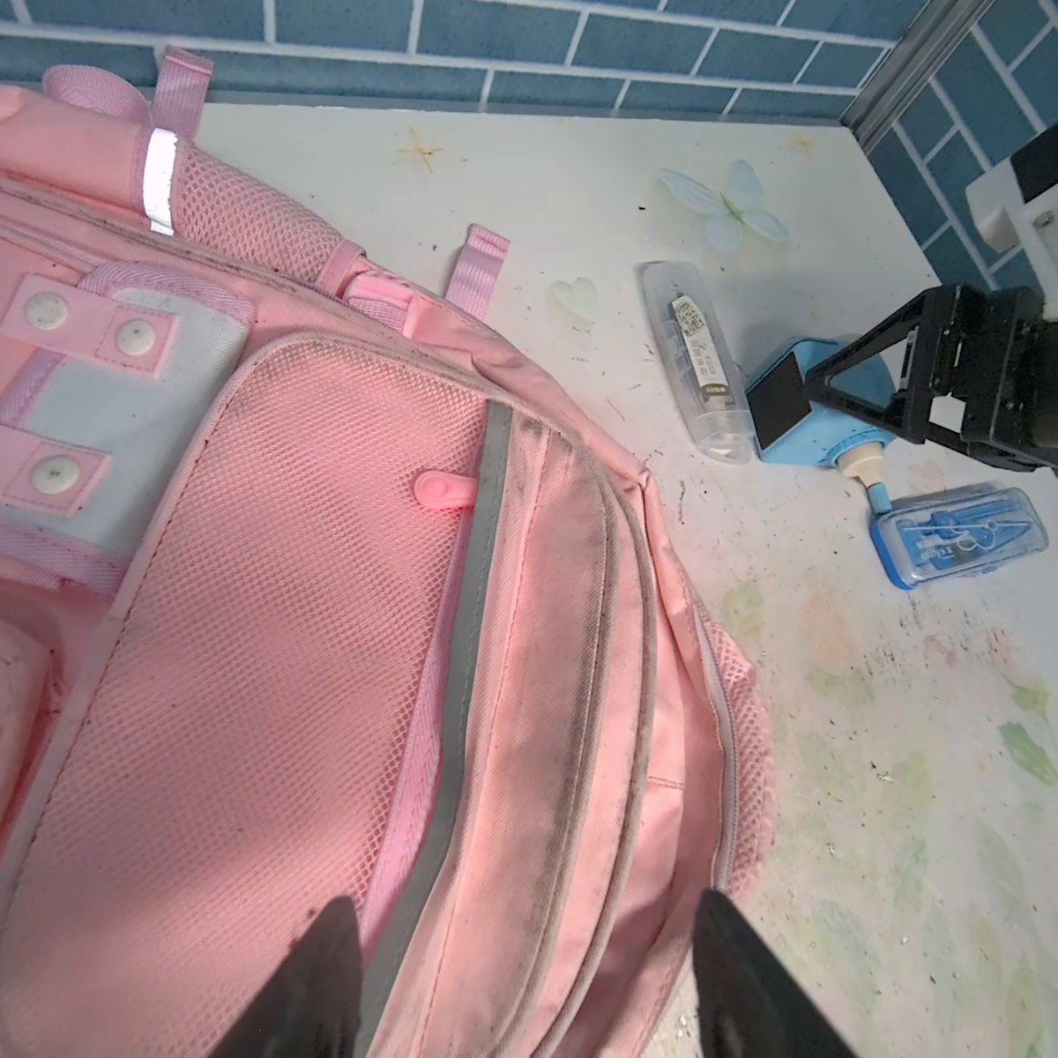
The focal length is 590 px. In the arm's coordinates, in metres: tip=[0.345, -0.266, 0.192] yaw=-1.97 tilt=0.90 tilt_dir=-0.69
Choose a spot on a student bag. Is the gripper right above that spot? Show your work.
Student bag: pixel (265, 567)
Spot straight below the gripper: (408, 878)
Offset right in the image ~ -0.053 m
Offset up in the image ~ 0.090 m
Image right, in the arm's axes = (cos(yaw), sin(yaw)) = (cos(-1.97), sin(-1.97)) = (-0.389, -0.921)
Image up, in the arm's axes = (-sin(yaw), cos(yaw)) = (0.921, -0.389)
Move = offset right * image right + offset up * image up = -0.053 * (-0.389, -0.921) + 0.090 * (0.921, -0.389) = (0.104, 0.014) m
Target = tip + move = (0.345, -0.266) + (0.104, 0.014) = (0.449, -0.252) m
Length of the move = sqrt(0.104**2 + 0.014**2) = 0.105 m
Lined up (within 0.02 m)? 0.105 >= 0.02, so no
